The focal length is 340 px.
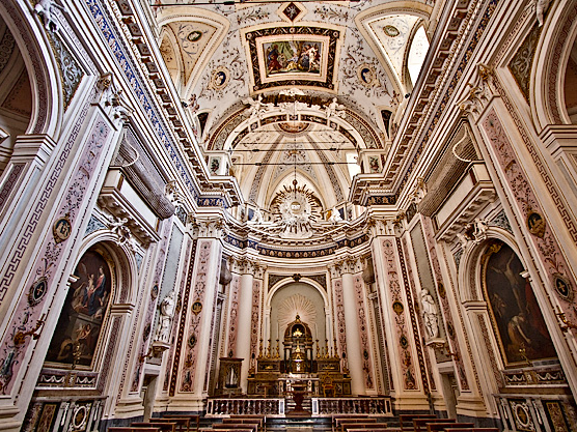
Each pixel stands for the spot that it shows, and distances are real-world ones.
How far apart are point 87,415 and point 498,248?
28.8 ft

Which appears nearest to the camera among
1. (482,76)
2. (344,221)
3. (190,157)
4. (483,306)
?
(482,76)

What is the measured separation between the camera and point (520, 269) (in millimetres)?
6462

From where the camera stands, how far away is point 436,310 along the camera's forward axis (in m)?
9.53

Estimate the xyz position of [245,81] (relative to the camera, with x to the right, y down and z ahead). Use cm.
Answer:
(-170, -534, 1362)

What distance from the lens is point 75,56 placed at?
19.8 ft

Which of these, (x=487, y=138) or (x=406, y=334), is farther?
(x=406, y=334)

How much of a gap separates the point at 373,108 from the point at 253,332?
35.3 ft

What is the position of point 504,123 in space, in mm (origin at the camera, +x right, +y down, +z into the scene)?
(3779, -1611, 5913)

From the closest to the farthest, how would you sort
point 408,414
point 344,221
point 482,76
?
point 482,76, point 408,414, point 344,221

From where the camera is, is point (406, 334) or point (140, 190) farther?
point (406, 334)

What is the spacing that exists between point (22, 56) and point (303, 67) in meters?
9.87

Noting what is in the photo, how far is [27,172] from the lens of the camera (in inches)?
194

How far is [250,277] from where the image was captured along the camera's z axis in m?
15.6

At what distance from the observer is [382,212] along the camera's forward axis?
41.5ft

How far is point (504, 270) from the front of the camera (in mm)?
7039

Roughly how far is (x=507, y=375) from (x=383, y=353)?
6772 mm

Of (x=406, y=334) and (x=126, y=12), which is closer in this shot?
(x=126, y=12)

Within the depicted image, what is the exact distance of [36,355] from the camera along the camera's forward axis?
15.8 feet

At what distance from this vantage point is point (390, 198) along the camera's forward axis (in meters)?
13.0

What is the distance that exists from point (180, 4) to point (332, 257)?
11766 mm

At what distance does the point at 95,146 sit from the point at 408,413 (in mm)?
10463

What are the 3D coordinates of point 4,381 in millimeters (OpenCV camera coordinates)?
(-3506, 2053, 4314)
